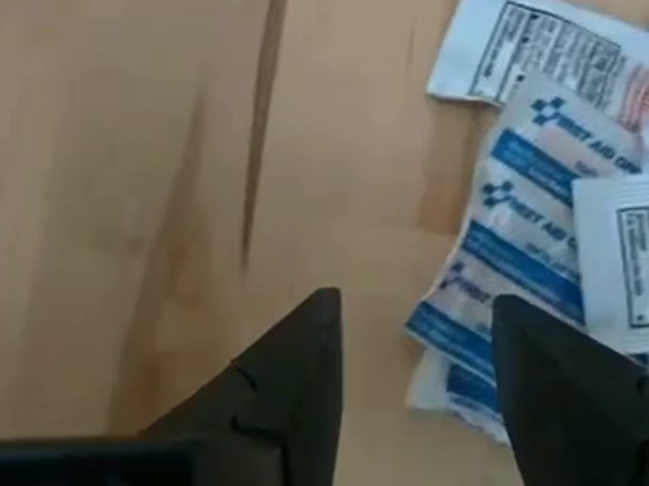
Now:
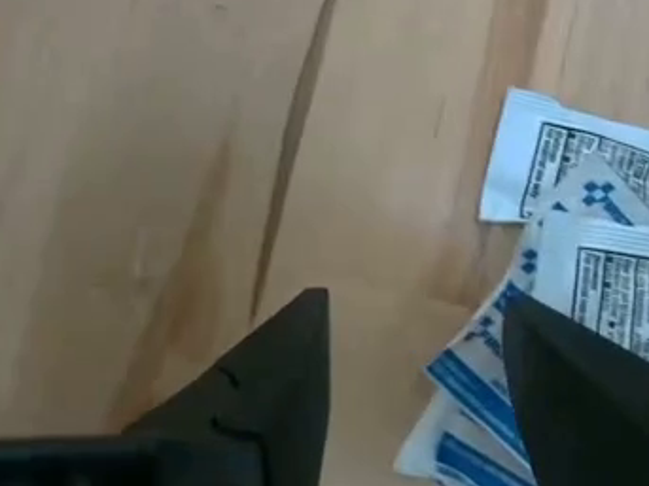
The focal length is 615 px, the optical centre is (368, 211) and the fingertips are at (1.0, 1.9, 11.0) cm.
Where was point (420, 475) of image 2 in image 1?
[435, 408]
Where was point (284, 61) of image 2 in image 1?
[251, 4]
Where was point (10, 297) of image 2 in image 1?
[16, 269]
